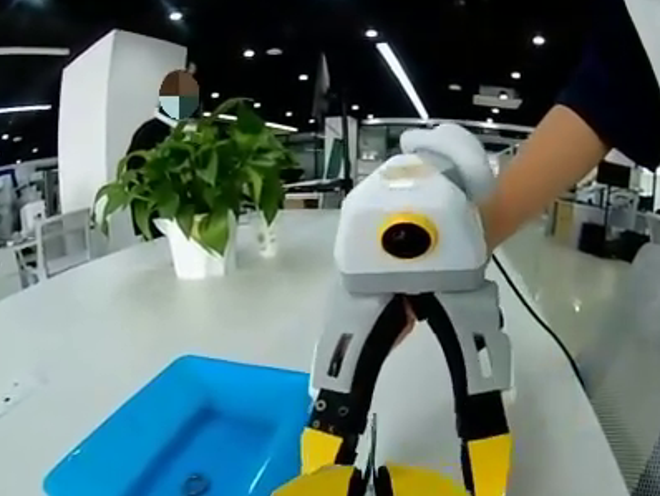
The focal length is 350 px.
How much farther from the viewer is point (392, 105) than point (208, 254) in centimeters? A rough figure will do. Just the number.
=> 474
How much farther from the viewer is point (88, 160) than point (315, 445) in centimeters? A rough figure will do. Just the number.
=> 252
How much farther from the viewer is point (544, 355) than point (354, 304) in centimeters? A rough figure will do. Just the number.
=> 14
What's the camera depth reading for point (276, 286) in centimeters? A rough figure will do. Just the number.
=> 59
How far apart are point (208, 254) and point (276, 286) in real space, point to point in centimeters? A rough figure will do. Just the number.
=> 16
